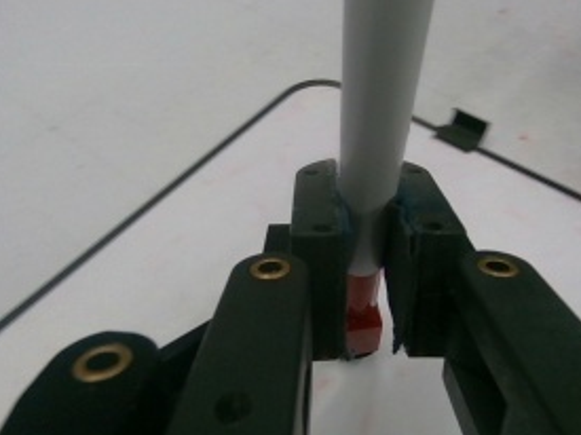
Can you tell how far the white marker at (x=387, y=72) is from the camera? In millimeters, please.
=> Depth: 72 millimeters.
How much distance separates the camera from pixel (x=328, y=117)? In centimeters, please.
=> It's roughly 19.6 centimeters from the lens.
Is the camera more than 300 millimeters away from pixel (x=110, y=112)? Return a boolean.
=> False
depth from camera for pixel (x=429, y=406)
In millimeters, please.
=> Approximately 121 millimeters.
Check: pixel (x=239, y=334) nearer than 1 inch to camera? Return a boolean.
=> False
